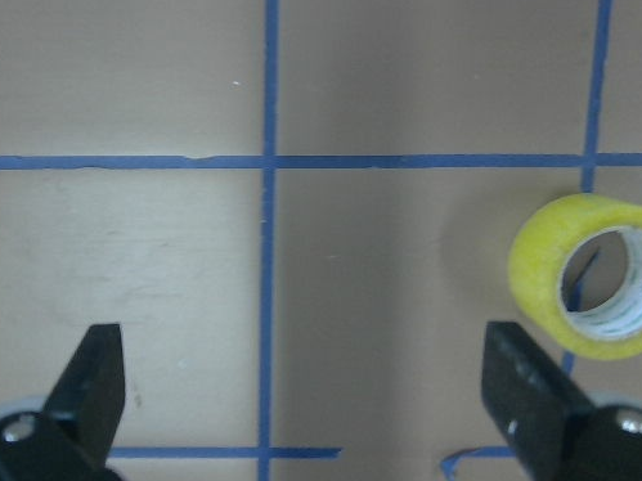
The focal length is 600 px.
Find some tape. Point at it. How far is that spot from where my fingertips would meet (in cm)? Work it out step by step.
Where the fingertips would meet: at (302, 338), depth: about 15.9 cm
Tape: at (622, 328), depth: about 43.3 cm
Ahead = object depth - fingertip depth = 43.3 - 15.9 = 27.4 cm
Right of the fingertips: about 25.0 cm
Down from the fingertips: about 6.0 cm
Total distance = sqrt(ahead^2 + right^2 + down^2) = sqrt(27.4^2 + 25.0^2 + 6.0^2) = 37.6 cm
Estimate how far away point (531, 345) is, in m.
0.13
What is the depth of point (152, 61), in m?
0.44
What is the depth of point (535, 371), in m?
0.12
